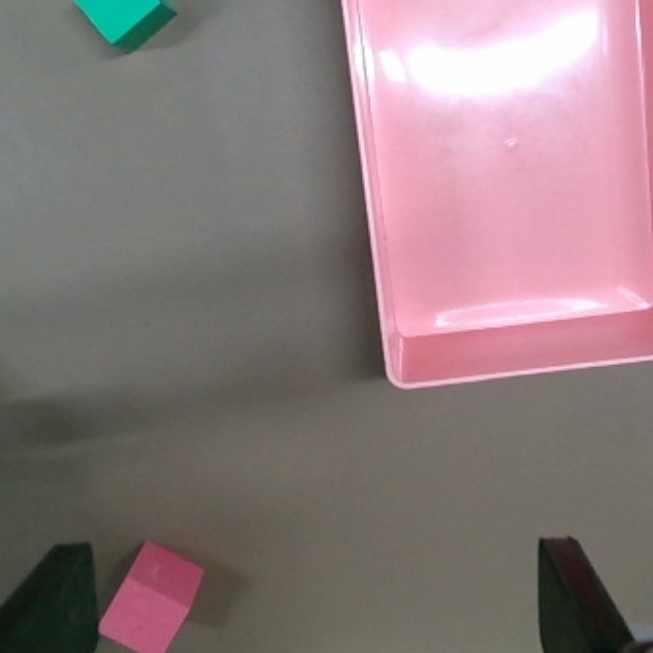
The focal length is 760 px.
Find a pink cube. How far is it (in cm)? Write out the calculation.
Pixel: (143, 618)
Edge pixels: (121, 584), (184, 619)
Size in pixels = sqrt((184 - 121)^2 + (619 - 584)^2) = 72 px
True size ≈ 6.0 cm
Depth = focal length * true size / size in pixels = 760 * 6.0 / 72 = 63.3 cm
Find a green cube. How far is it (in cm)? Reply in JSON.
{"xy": [125, 8], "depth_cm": 54.8}
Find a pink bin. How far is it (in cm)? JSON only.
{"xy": [529, 38], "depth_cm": 59.6}
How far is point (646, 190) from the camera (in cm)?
61.9
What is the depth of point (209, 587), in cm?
69.6
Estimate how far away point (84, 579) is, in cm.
14.6
